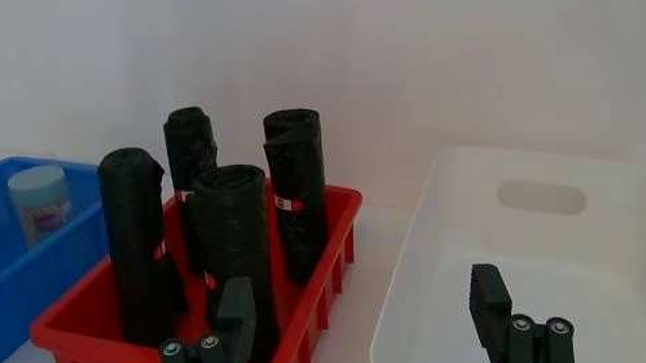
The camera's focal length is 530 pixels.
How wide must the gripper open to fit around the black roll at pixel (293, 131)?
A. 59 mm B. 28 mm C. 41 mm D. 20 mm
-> C.
